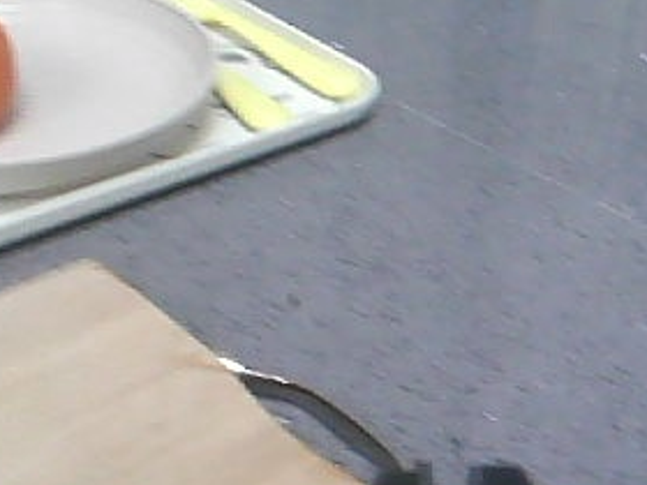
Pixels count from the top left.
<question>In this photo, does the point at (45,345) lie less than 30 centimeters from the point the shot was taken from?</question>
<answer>no</answer>
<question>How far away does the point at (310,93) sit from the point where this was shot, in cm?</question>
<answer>around 57.9 centimeters</answer>
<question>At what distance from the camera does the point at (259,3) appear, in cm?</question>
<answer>around 68.8 centimeters</answer>
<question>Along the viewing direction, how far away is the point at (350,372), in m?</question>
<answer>around 0.404 meters</answer>
